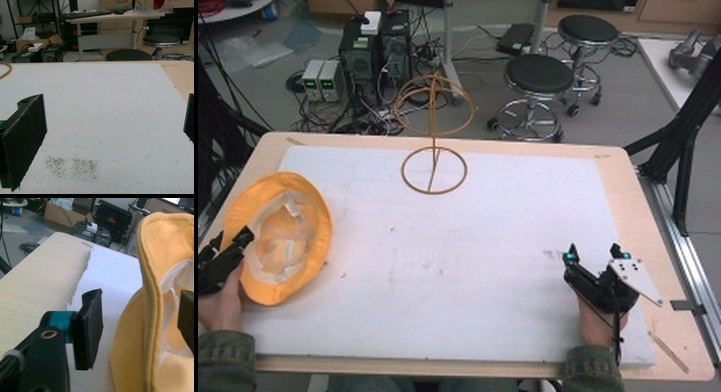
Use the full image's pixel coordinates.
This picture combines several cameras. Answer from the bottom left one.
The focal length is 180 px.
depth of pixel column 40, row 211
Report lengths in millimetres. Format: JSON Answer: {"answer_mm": 2663}
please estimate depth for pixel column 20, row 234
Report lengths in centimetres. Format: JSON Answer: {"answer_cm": 193.2}
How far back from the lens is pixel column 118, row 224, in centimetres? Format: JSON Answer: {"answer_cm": 259.4}
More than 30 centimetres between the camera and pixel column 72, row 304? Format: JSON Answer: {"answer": false}
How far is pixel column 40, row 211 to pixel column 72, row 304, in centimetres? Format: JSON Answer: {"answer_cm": 283.8}
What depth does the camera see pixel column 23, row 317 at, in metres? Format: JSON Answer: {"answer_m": 0.197}
